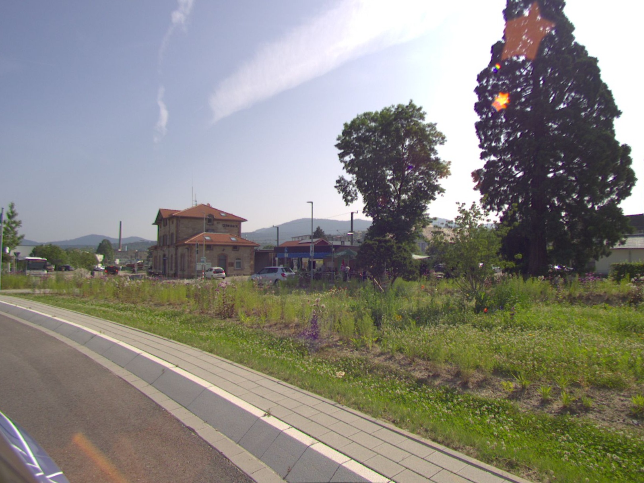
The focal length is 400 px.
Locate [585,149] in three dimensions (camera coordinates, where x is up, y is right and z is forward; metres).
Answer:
(6.92, 20.32, 29.98)

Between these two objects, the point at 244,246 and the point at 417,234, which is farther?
the point at 244,246

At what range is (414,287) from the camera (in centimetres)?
1486

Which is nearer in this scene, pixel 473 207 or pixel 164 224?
pixel 473 207

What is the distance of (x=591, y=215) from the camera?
1250 inches

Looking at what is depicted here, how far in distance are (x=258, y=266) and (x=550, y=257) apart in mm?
40670

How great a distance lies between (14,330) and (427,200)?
101ft

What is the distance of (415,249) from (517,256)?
118 ft

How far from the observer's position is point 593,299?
508 inches

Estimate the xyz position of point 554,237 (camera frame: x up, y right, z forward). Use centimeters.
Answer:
(30, 1913, 3212)

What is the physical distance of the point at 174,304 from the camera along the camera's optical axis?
41.7 ft

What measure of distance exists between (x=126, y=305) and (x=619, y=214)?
35.1 meters

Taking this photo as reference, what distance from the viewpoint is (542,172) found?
35554 mm

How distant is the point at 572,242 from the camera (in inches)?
1326

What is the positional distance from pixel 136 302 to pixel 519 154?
3065 cm

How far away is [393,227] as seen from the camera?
31912 millimetres

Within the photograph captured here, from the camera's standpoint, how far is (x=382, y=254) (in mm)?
14883

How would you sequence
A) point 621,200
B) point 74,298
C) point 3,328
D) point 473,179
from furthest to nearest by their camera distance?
1. point 473,179
2. point 621,200
3. point 74,298
4. point 3,328

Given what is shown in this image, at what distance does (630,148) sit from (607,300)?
26206 mm

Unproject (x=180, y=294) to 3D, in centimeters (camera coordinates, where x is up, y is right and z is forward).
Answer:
(-188, -519, 1505)

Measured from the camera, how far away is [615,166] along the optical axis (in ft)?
102

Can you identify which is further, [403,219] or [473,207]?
[403,219]

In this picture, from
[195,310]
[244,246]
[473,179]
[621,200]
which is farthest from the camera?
[244,246]
